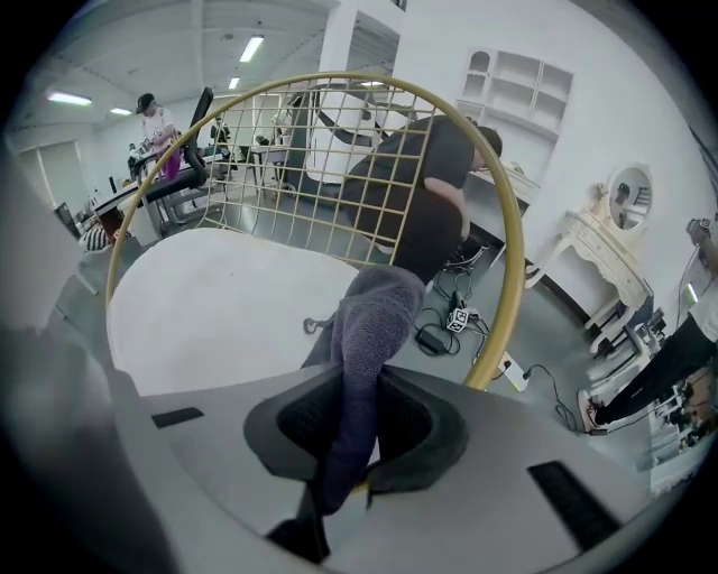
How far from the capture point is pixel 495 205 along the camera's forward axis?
143.5 centimetres

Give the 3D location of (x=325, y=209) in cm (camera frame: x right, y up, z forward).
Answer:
(-31.6, 67.9, 148.0)

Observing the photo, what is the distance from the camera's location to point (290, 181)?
1.528m

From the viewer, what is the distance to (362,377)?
0.077m

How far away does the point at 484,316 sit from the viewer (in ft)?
2.871

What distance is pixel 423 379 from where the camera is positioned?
7.6cm

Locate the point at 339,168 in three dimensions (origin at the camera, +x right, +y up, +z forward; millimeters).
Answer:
(-174, 950, 1259)

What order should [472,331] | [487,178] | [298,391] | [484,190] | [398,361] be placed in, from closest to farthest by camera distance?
1. [298,391]
2. [398,361]
3. [472,331]
4. [487,178]
5. [484,190]

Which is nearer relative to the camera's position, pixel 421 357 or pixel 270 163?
pixel 421 357

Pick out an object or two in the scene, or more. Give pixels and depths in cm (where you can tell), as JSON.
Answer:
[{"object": "cloth", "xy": [365, 346], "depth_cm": 8.0}, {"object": "seat", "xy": [213, 309]}]

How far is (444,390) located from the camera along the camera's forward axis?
71 mm

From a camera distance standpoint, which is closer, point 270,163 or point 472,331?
point 472,331

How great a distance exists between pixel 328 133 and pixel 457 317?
1.540 m

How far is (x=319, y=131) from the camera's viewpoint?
1080 mm

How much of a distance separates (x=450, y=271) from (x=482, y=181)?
1.248 metres

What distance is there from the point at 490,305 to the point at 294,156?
2028mm

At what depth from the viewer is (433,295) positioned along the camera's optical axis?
922 millimetres

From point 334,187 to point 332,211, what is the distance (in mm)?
210
